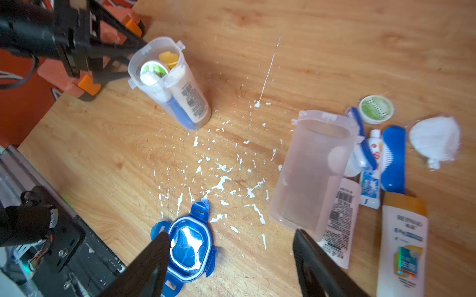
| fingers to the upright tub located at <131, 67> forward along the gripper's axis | 19.0 cm |
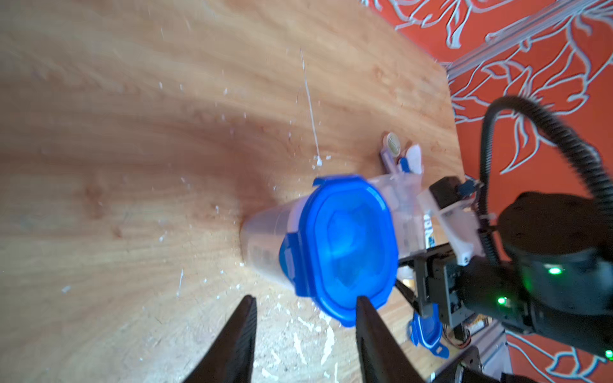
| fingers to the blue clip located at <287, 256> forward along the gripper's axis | 3.7 cm |
